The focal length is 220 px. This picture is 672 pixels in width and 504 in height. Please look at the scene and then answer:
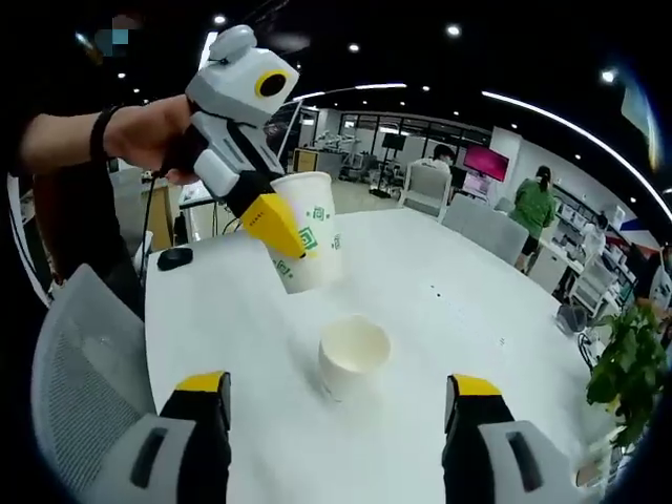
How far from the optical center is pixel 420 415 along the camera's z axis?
0.814 ft

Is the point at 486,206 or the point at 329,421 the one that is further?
the point at 486,206

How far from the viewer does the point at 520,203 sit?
5.271 ft

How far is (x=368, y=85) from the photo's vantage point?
139.99 inches

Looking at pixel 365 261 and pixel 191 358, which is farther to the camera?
pixel 365 261

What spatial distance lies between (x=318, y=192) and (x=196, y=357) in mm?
299

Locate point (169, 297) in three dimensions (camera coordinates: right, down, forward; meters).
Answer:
(-0.339, 0.057, 0.355)

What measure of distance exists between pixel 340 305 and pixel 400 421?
246 mm

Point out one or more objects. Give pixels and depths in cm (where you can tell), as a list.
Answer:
- white table [452,305]: 47.8 cm
- plant [620,368]
- black mouse [173,257]: 43.2 cm
- grey mesh chair [74,368]

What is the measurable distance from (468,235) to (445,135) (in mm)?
4993

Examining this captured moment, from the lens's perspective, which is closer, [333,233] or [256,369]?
[333,233]

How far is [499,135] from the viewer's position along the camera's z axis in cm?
304.4

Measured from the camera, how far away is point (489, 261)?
75.6cm

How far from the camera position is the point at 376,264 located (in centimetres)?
58.4

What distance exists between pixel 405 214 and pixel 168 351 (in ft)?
3.553

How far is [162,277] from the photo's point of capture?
15.56 inches

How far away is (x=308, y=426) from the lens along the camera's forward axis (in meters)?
0.224

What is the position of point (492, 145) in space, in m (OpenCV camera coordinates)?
(3.318, -2.629, 3.238)
